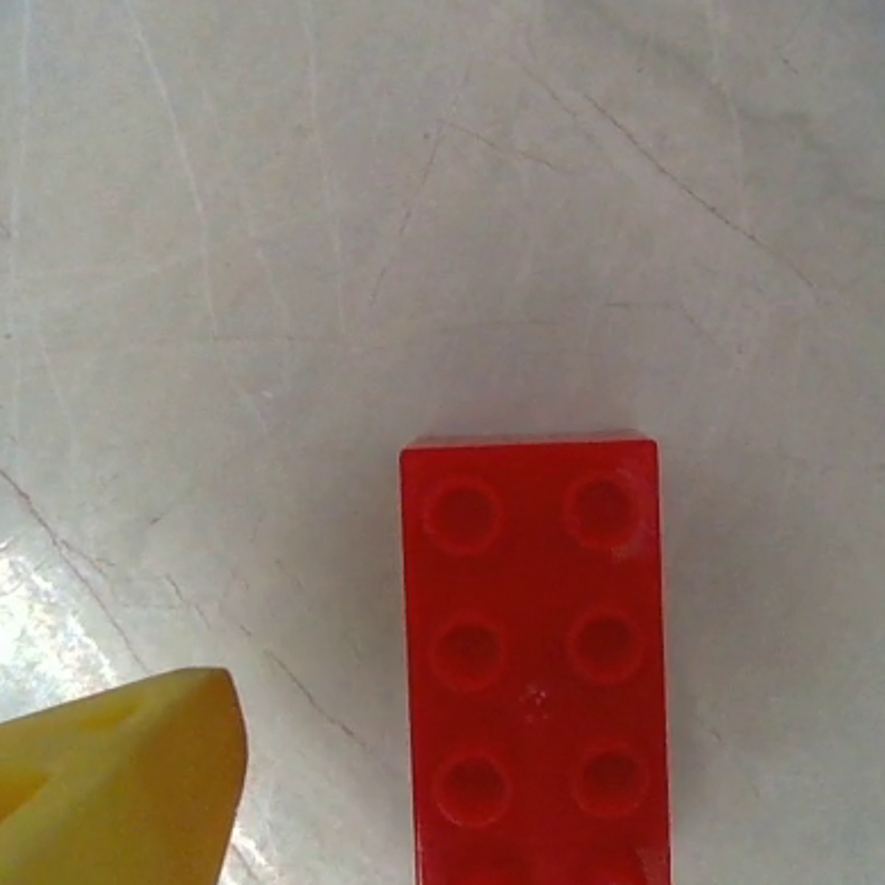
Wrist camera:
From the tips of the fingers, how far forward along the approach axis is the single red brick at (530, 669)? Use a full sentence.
The fingertips would draw level with the single red brick at (530, 669) after a forward move of 0.015 m.
